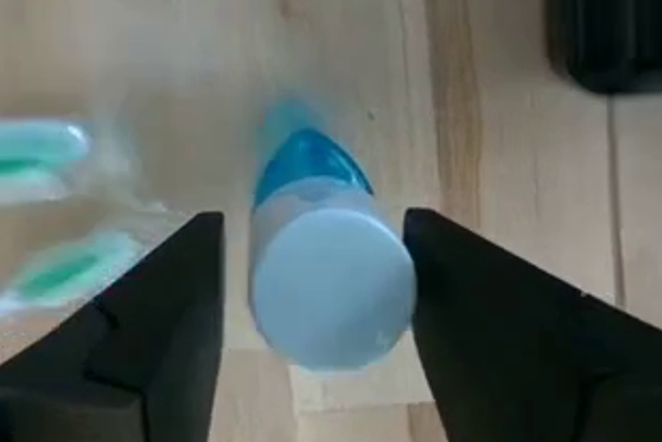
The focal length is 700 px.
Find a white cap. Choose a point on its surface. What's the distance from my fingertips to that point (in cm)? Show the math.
Where the fingertips would meet: pixel (328, 247), depth ≈ 10.9 cm
White cap: pixel (327, 282), depth ≈ 8.8 cm
Forward = object depth − fingertip depth = 8.8 − 10.9 = -2.1 cm
Right of the fingertips ≈ -0.2 cm
Down from the fingertips ≈ 0.1 cm
Distance = √(forward² + right² + down²) = √((-2.1)² + (-0.2)² + 0.1²) = 2.1 cm
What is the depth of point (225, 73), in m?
0.175
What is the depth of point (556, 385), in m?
0.064
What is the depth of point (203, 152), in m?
0.178
